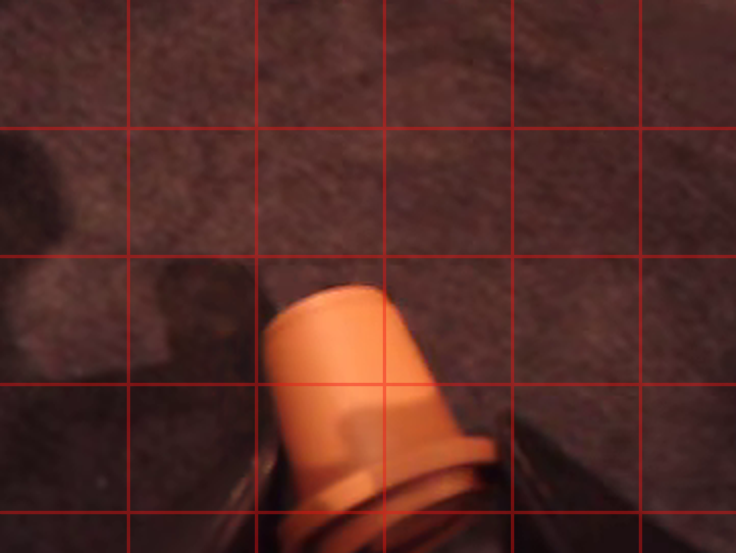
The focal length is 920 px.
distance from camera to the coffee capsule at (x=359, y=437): 11.5 cm
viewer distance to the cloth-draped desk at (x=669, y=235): 21.9 cm
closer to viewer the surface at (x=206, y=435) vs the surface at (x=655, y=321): The surface at (x=206, y=435)
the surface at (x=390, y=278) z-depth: 20.2 cm
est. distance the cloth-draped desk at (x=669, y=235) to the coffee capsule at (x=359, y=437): 12.9 cm
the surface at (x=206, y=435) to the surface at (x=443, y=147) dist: 8.9 cm
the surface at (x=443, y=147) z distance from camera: 22.0 cm
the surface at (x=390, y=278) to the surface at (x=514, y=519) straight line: 9.5 cm
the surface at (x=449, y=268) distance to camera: 20.5 cm
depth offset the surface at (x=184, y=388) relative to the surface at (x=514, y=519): 7.0 cm
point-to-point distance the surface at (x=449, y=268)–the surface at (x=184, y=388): 6.4 cm
